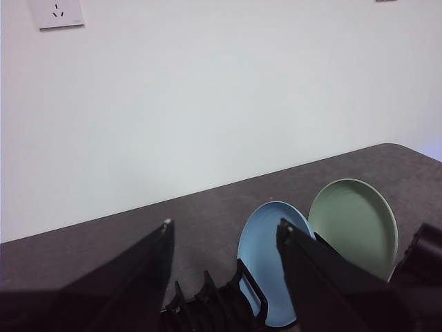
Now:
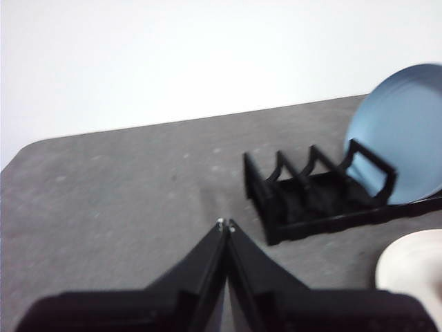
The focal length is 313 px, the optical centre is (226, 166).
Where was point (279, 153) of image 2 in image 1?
[176, 283]
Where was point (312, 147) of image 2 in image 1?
[206, 272]
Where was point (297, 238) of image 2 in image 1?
out of view
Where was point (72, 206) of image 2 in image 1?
out of view
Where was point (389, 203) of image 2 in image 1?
[266, 323]
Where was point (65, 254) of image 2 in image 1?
out of view
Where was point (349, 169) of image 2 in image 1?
[240, 281]
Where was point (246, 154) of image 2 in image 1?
hidden
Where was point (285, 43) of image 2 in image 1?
[193, 142]
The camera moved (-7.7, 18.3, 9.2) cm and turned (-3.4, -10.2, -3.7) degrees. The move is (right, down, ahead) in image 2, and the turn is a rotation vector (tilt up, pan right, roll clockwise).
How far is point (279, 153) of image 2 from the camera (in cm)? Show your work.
In image 1: (176, 283)
Lens distortion: small
Corrected for the turn = (176, 283) rotated by (3.4, 10.2, 3.7) degrees = (226, 259)
Shift in y = 259 − 153 = 106 px
Pixels from centre = 259 − 166 = 93 px
Depth = (focal length × move down − pixels from centre × move ahead) ÷ shift = (313 × 18.3 − 93 × 9.2) ÷ 106 = (5727.9 − 855.6) ÷ 106 = 4872.3 ÷ 106 = 46.0 cm
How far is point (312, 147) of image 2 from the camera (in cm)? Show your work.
In image 1: (206, 272)
Lens distortion: small
Corrected for the turn = (206, 272) rotated by (3.4, 10.2, 3.7) degrees = (256, 252)
Shift in y = 252 − 147 = 105 px
Pixels from centre = 252 − 166 = 86 px
Depth = (focal length × move down − pixels from centre × move ahead) ÷ shift = (313 × 18.3 − 86 × 9.2) ÷ 105 = (5727.9 − 791.2) ÷ 105 = 4936.7 ÷ 105 = 47.0 cm
